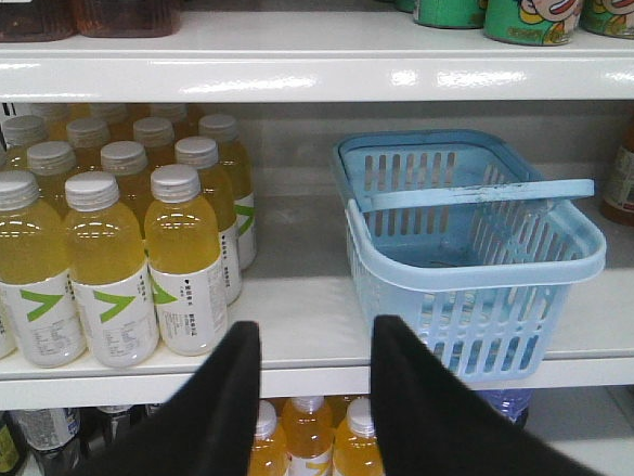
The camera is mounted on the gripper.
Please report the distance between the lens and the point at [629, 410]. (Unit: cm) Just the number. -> 85.5
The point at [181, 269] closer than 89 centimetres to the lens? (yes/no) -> yes
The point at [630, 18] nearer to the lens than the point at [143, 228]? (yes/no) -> yes
